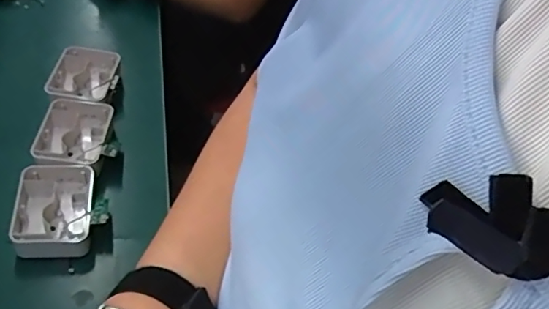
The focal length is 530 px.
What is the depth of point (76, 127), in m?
0.795
